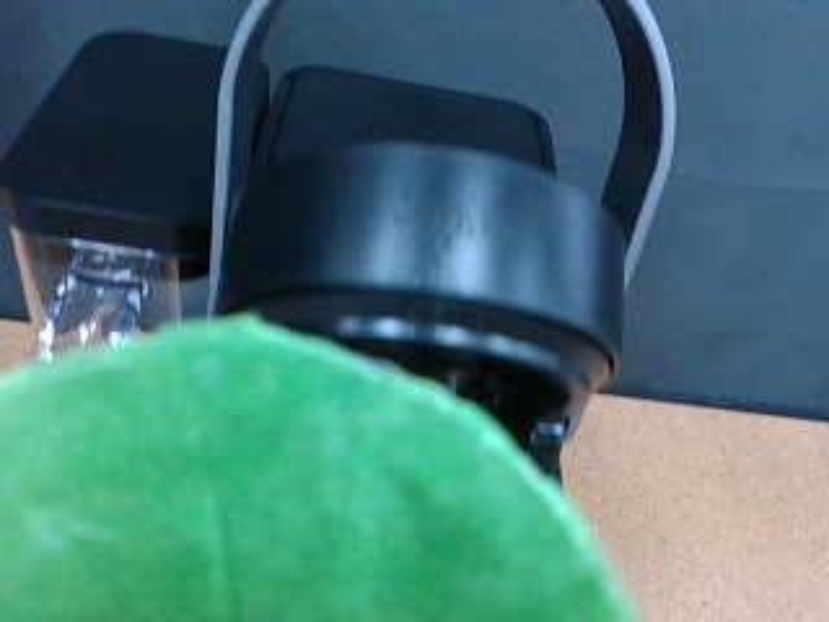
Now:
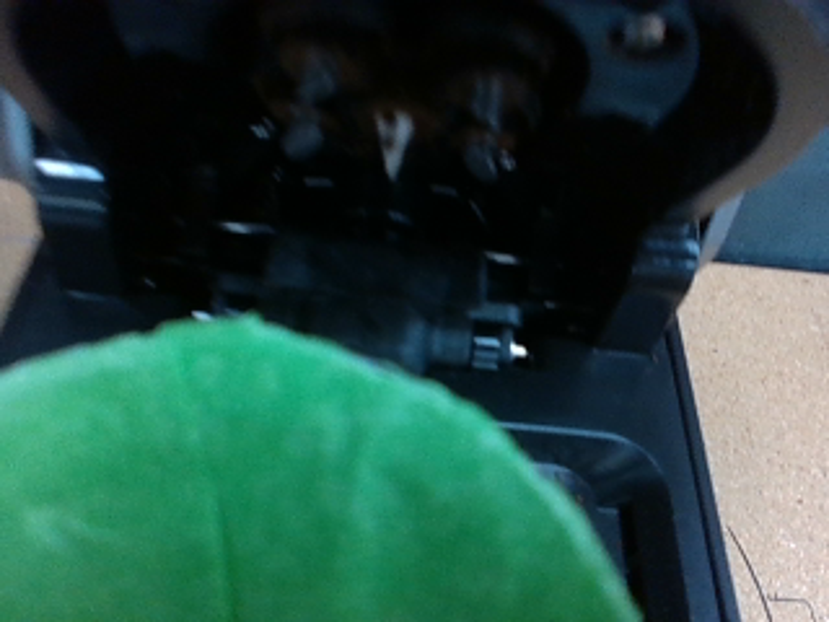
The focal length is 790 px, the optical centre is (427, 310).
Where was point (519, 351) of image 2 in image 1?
hidden
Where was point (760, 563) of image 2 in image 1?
out of view
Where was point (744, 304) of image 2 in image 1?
[662, 435]
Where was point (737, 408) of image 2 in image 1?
[654, 523]
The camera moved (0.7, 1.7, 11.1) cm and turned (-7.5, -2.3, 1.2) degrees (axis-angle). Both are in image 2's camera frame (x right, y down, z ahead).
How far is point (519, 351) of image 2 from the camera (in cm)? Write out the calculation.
Same point in image 1: hidden, so can't triangulate
Depth by eye: about 14.5 cm
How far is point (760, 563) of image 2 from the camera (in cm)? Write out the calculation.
Same point in image 1: out of view, so can't triangulate
Depth by eye: about 41.8 cm
